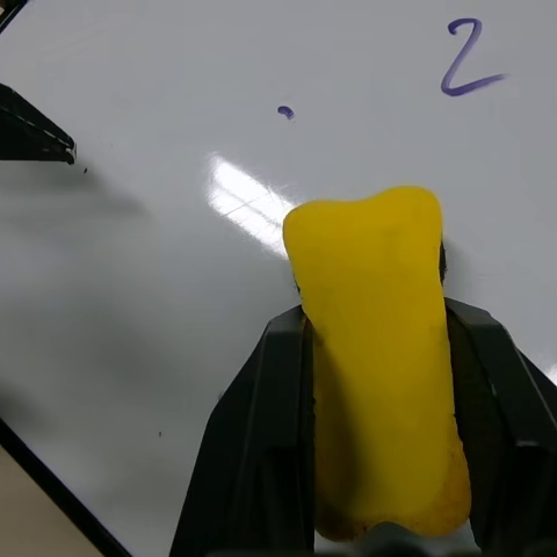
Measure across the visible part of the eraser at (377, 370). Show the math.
True span ≈ 6.4 cm
Opposite edges: (359, 200), (394, 522)
Apparent span = √((394 - 359)² + (522 - 200)²) = 324 px
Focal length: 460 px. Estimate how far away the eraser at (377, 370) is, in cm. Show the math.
Distance = focal length · true span / apparent span = 460 · 6.4 / 324 = 9.1 cm
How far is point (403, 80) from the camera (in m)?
0.141
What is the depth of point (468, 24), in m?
0.143
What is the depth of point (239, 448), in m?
0.063
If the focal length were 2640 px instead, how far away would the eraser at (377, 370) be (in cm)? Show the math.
Distance = focal length · true span / apparent span = 2640 · 6.4 / 324 = 52.1 cm
